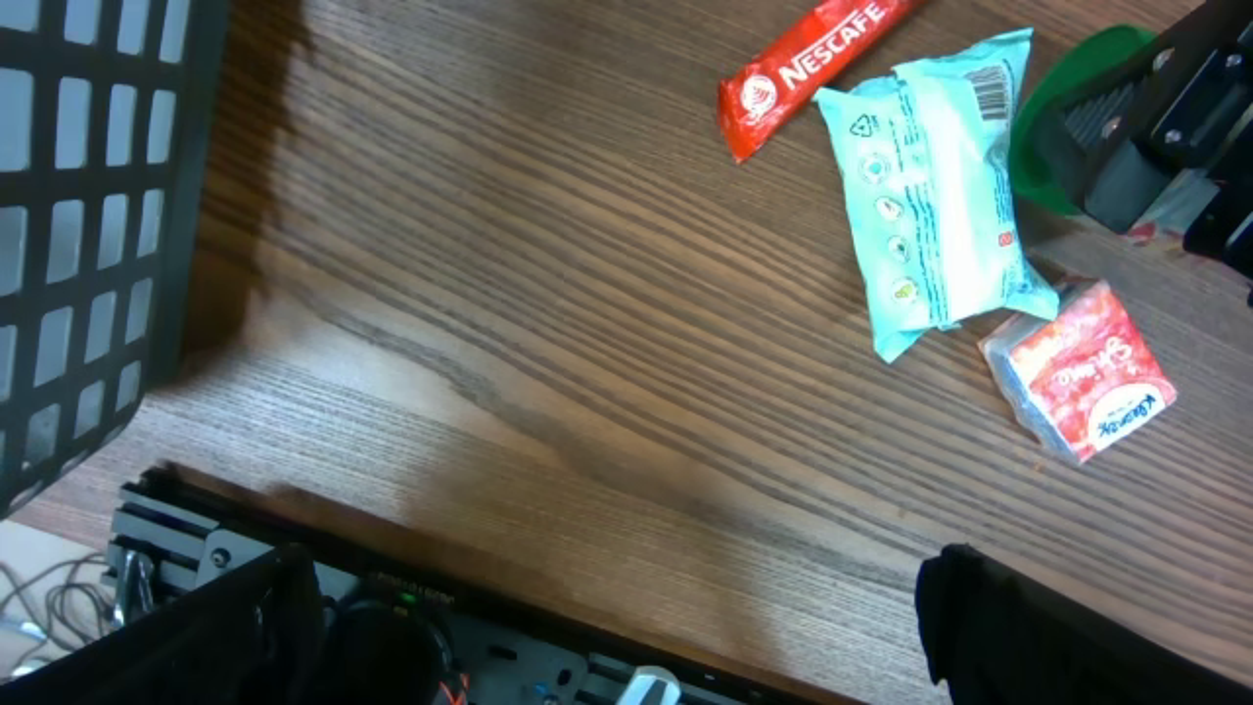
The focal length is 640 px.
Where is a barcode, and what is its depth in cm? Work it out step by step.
Pixel: (989, 81)
Edge pixels: (983, 70), (1003, 119)
Size in pixels = sqrt((1003 - 983)**2 + (119 - 70)**2) = 53 px
Actual size ~ 2.1 cm
Depth = focal length * actual size / size in pixels = 640 * 2.1 / 53 = 25.4 cm
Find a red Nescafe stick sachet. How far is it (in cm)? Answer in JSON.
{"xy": [776, 85], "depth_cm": 26.5}
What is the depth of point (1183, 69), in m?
0.170
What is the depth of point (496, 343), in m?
0.308
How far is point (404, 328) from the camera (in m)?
0.306
